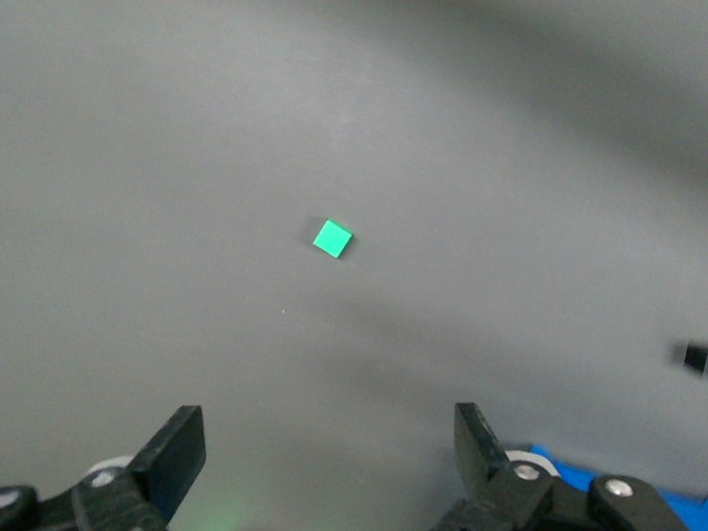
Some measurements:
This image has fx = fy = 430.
depth of point (215, 315): 60.2 cm
point (121, 266) camera distance: 59.3 cm
which nearer point (125, 500) or point (133, 245): point (125, 500)
Euclidean point (121, 266)–point (133, 245): 3.6 cm
3D distance between point (312, 32) and point (215, 315): 39.3 cm
point (231, 321) depth value: 60.2 cm
